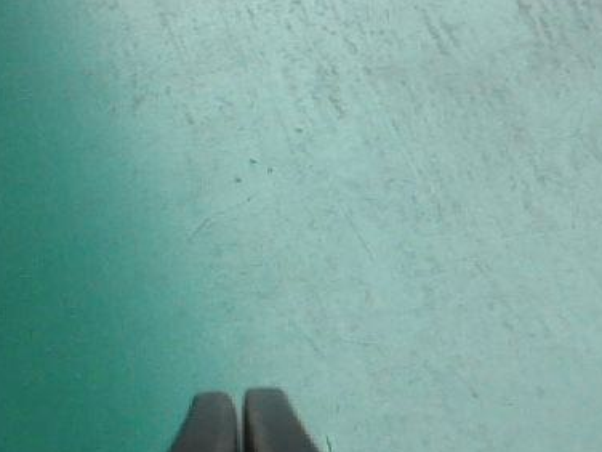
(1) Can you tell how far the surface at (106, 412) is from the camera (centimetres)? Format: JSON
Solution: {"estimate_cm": 33.5}
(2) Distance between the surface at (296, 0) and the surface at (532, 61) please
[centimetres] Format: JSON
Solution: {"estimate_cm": 13.4}
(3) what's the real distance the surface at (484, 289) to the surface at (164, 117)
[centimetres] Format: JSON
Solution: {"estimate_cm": 18.7}
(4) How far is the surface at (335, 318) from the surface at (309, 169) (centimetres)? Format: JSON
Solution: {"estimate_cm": 8.3}
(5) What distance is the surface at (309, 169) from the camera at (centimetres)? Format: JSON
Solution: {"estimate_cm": 40.0}
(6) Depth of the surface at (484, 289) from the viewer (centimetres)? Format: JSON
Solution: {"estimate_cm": 35.9}
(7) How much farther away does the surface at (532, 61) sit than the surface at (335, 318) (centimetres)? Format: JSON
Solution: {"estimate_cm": 7.3}
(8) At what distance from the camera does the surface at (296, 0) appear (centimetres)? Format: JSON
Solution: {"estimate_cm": 46.2}
